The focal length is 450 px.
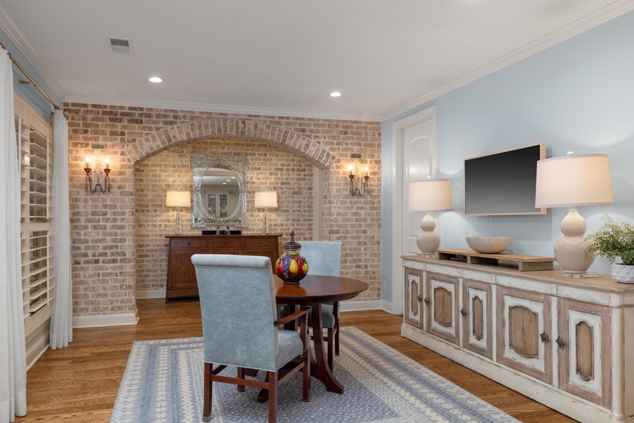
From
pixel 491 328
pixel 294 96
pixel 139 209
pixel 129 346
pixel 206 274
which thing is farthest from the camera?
pixel 139 209

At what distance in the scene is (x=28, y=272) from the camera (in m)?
3.57

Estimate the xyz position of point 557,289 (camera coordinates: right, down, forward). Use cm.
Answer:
(148, 48, 283)

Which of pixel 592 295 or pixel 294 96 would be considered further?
pixel 294 96

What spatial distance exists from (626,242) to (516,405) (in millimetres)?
1218

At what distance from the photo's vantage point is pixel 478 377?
344 centimetres

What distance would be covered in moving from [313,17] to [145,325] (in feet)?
12.6

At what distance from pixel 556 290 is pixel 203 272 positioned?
2.16 m

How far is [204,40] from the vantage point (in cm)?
344

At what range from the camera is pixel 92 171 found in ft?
16.2

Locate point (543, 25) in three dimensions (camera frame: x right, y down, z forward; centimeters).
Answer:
(160, -132, 330)

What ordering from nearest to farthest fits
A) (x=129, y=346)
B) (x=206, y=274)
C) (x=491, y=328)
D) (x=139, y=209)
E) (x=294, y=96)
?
(x=206, y=274), (x=491, y=328), (x=129, y=346), (x=294, y=96), (x=139, y=209)

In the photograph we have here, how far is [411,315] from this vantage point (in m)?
4.46

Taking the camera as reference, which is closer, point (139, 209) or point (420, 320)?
point (420, 320)

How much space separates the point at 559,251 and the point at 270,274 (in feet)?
6.33

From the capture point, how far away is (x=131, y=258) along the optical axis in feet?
16.8

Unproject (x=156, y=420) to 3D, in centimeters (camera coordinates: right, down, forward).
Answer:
(-97, 126, 263)

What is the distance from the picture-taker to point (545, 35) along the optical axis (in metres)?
3.48

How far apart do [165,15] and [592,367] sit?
3433 mm

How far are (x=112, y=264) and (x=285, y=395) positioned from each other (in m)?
2.98

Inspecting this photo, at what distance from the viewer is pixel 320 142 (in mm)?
5792

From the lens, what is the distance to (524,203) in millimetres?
3645

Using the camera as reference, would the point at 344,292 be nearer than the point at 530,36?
Yes
